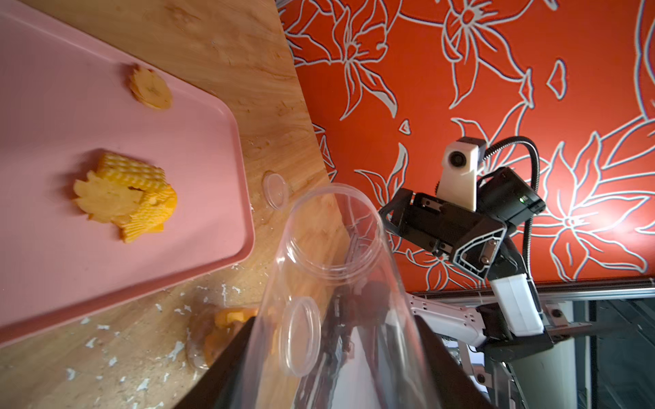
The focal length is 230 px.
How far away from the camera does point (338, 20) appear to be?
65.6cm

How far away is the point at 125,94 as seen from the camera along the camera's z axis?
230mm

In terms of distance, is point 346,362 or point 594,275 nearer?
point 346,362

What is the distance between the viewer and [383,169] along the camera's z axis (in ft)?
2.495

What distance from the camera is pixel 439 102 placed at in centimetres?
65.2

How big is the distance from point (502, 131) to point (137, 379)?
0.836 metres

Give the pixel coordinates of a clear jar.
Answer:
(329,283)

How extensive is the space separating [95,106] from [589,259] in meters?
1.112

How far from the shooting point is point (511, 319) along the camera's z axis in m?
0.422

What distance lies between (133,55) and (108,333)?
0.847ft

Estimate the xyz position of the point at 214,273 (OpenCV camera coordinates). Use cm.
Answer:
(-14.5, 8.9, 28.5)

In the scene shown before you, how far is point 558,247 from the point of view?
0.689 m

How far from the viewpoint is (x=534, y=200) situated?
34.1cm

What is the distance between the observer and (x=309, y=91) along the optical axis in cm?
74.3

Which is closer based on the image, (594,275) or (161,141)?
(161,141)

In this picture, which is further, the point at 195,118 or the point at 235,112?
the point at 235,112

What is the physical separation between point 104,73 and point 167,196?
12.1cm

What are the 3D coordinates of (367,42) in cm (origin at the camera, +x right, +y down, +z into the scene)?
(10.3, -41.7, 65.4)
